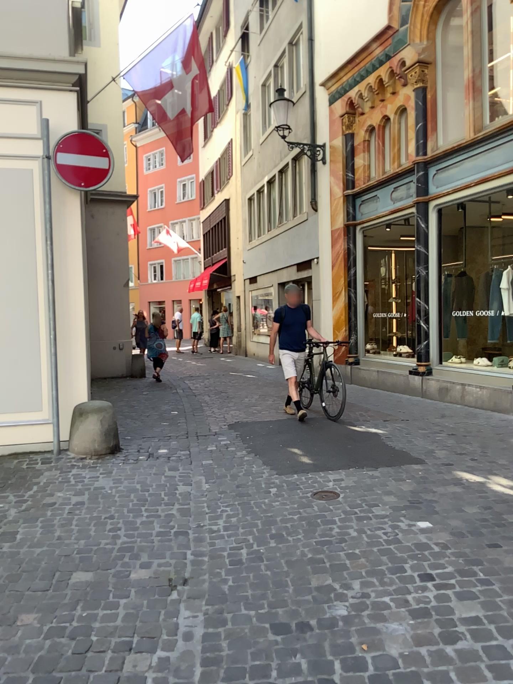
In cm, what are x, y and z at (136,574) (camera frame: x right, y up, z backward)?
(-63, -122, -293)

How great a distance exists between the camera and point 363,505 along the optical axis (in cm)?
378

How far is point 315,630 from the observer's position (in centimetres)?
239

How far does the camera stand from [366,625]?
94.8 inches

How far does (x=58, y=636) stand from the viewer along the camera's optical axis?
239cm

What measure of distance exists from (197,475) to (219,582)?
1.76 m

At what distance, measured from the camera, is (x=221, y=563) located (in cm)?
304

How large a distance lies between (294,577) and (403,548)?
675 mm

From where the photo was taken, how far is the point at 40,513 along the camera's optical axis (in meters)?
3.77

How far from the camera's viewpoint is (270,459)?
16.2ft

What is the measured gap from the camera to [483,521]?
11.3ft

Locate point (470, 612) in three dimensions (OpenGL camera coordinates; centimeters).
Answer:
(93, -118, -246)

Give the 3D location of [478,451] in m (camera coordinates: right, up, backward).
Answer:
(1.92, -0.97, -4.92)

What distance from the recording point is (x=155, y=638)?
2.38 meters
